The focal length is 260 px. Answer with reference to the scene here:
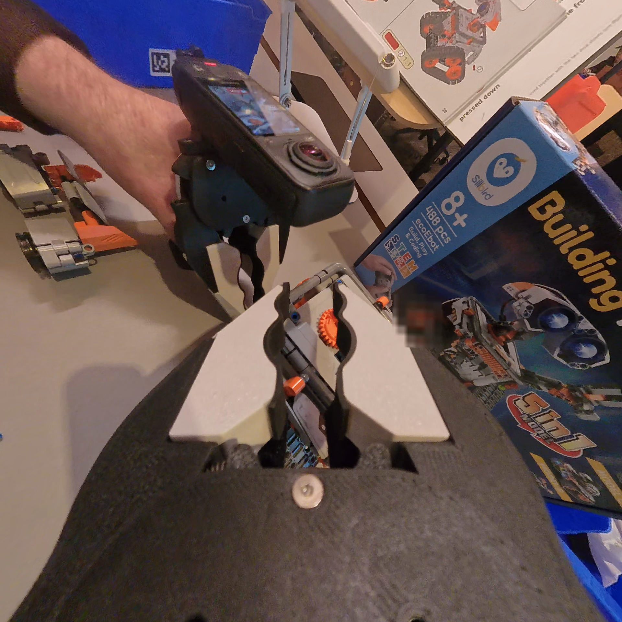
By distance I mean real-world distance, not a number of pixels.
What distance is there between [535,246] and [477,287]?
54mm

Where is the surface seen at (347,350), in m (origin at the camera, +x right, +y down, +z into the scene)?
(0.014, 0.016, 0.104)

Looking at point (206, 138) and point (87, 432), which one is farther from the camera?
point (87, 432)

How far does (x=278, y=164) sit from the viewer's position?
11.6cm

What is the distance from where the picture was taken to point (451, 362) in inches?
11.36

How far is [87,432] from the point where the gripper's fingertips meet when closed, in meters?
0.197

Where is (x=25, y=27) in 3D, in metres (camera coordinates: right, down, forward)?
(-0.159, -0.158, 0.145)

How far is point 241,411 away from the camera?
0.068 m

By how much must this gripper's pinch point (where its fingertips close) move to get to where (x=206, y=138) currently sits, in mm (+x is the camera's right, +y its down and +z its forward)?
(-58, -80, -9)

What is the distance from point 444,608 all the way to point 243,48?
1.773 feet

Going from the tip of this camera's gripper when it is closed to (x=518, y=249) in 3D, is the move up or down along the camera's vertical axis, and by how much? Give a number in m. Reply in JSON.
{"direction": "up", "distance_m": 0.034}

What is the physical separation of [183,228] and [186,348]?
0.118m

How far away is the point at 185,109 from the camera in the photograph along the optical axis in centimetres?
14.7

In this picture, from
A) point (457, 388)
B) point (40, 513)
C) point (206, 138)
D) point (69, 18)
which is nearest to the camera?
point (457, 388)

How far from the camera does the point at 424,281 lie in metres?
0.284

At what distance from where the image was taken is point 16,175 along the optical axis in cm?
20.4

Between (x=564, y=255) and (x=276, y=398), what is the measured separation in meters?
0.230

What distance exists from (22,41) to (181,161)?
10.6 cm

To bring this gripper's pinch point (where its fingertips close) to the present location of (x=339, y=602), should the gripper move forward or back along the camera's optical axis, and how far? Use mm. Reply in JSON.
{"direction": "back", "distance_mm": 115}

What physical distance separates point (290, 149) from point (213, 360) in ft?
0.327

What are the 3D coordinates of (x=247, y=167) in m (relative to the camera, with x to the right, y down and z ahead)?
(-0.032, -0.071, 0.130)

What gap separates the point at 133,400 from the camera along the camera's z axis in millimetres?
209

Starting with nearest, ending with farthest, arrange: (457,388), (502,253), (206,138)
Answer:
(457,388)
(206,138)
(502,253)

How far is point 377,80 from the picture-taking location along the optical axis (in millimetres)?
257

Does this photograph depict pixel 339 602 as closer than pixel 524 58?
Yes

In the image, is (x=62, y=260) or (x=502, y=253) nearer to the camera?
(x=62, y=260)

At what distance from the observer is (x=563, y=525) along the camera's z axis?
246 millimetres
